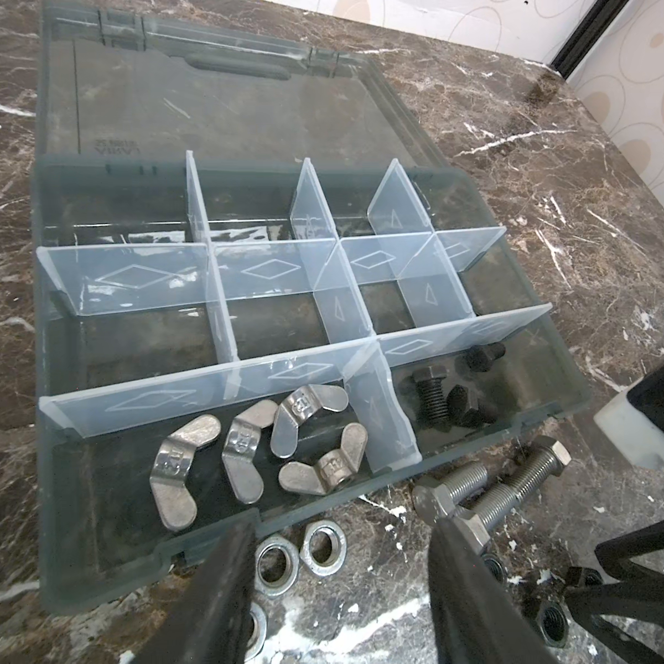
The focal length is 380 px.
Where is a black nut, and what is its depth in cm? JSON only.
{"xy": [471, 411], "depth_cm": 24.4}
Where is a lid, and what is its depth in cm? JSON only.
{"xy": [154, 88], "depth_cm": 30.9}
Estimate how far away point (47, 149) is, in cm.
22.9
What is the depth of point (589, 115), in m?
0.596
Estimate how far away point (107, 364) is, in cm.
20.3
